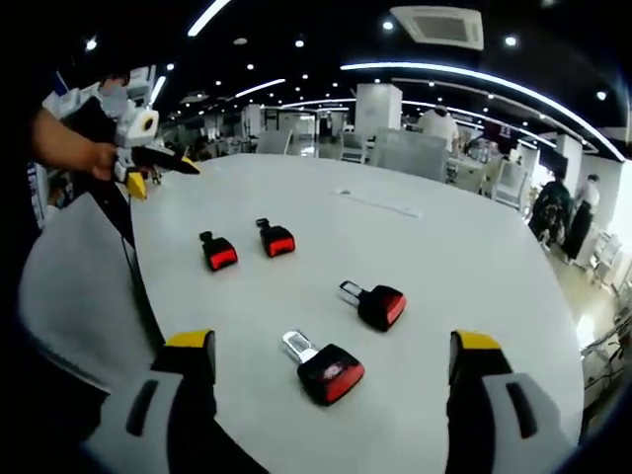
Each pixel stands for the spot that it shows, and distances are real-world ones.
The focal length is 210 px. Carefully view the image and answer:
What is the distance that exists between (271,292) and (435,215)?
1.641 feet

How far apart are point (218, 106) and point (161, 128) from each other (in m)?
2.110

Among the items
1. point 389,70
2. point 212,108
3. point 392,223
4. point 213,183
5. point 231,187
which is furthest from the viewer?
point 212,108

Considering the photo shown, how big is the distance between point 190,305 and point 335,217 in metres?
0.362

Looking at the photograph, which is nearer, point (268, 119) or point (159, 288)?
point (159, 288)

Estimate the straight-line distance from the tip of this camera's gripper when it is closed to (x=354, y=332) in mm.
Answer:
110

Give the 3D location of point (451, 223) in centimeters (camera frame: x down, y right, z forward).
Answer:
(-5.2, 35.7, 49.9)

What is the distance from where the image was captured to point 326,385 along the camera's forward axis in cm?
14.1

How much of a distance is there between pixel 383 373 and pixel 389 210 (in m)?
0.451

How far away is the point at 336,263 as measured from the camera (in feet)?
1.110

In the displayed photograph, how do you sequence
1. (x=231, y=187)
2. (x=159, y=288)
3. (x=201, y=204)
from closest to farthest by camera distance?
(x=159, y=288) → (x=201, y=204) → (x=231, y=187)

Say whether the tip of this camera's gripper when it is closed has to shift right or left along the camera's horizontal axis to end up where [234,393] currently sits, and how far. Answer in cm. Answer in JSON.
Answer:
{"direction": "left", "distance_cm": 8.9}

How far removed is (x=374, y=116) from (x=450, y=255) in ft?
17.812

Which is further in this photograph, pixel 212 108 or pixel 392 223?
pixel 212 108

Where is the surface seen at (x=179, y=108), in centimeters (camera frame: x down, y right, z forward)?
(-433.0, -464.0, 444.8)

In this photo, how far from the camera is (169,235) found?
0.401 meters

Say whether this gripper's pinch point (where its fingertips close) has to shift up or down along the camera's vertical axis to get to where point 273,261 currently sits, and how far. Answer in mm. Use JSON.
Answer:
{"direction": "up", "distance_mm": 30}

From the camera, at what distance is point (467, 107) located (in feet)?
13.344

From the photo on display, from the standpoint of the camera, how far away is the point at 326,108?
230.16 inches

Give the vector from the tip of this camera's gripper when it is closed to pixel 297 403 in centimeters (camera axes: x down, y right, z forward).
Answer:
(8.6, -2.7, 2.3)

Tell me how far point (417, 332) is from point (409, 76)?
5.958m

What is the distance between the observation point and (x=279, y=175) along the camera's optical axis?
879 millimetres

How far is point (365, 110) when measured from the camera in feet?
15.142

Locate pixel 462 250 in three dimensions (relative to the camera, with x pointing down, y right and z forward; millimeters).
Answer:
(17, 303, 381)

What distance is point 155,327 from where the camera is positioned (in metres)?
0.194

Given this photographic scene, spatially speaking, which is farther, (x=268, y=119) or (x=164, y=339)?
(x=268, y=119)

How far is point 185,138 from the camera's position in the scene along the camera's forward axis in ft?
16.639
